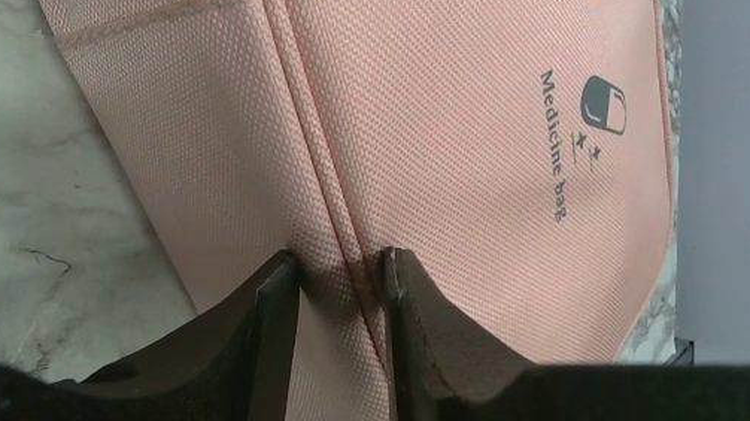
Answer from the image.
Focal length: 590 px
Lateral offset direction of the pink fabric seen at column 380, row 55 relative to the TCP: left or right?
Right.
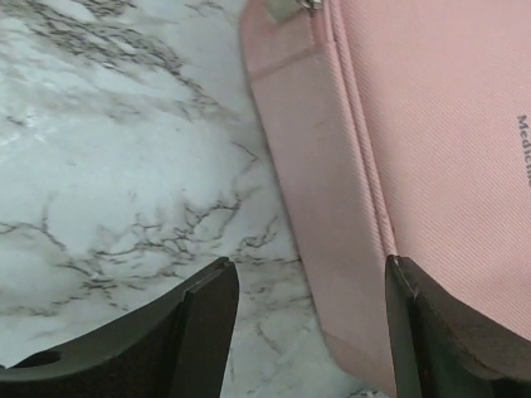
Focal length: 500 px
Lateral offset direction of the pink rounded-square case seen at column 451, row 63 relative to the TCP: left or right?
Right.
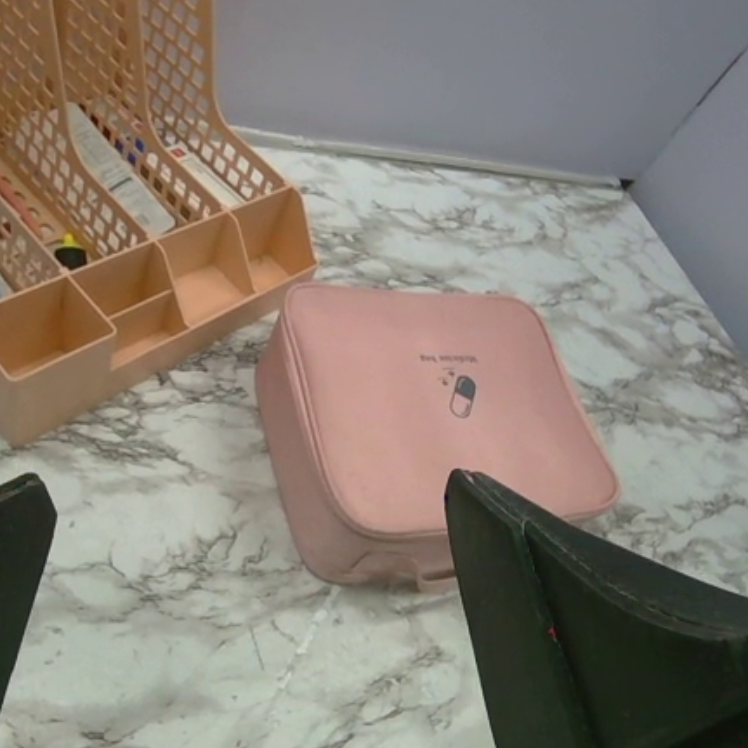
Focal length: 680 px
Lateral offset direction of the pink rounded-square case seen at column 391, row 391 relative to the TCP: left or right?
Right.
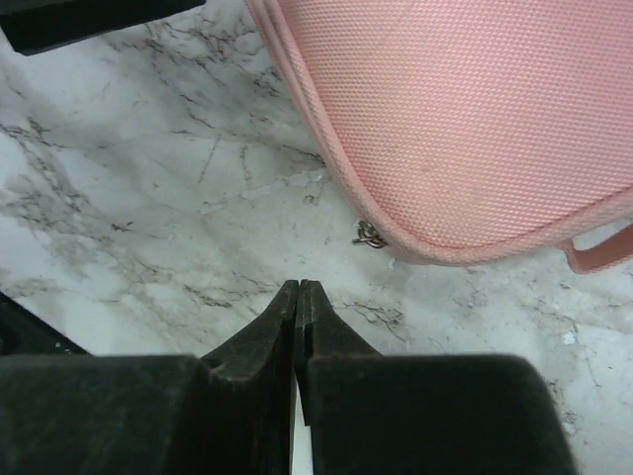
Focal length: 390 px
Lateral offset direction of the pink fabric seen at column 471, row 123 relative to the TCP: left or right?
Right.
